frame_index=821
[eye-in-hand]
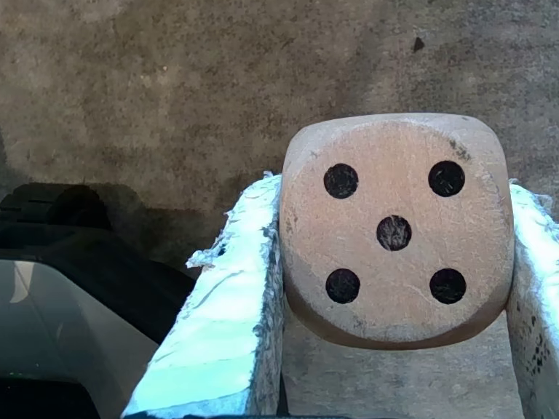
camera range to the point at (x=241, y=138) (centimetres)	57.1
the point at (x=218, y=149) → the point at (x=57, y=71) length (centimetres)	20.3
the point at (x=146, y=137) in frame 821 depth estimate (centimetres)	59.1
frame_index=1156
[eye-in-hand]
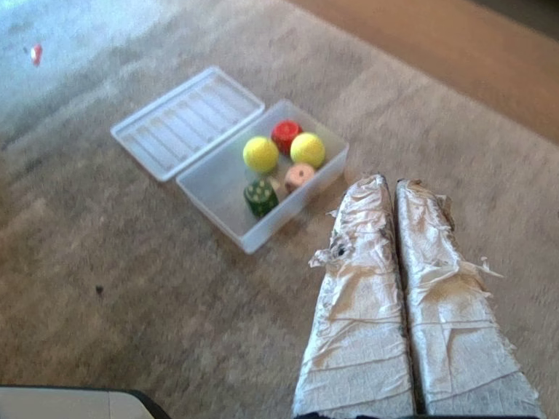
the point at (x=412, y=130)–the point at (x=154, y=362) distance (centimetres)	64.7
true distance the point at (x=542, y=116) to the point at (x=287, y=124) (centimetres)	54.6
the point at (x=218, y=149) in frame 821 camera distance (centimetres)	58.0
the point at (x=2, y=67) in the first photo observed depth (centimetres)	60.0
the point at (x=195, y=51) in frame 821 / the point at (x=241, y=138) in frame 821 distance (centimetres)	10.8
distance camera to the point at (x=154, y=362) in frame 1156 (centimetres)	76.3
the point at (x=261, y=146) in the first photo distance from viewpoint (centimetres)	57.0
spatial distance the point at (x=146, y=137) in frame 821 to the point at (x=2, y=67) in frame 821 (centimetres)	17.9
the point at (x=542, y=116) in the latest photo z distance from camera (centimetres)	94.2
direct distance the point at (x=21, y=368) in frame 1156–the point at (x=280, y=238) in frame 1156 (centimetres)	45.0
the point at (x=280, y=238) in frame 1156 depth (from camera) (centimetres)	85.5
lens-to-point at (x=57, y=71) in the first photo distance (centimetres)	59.0
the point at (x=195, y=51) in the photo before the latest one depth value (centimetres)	55.7
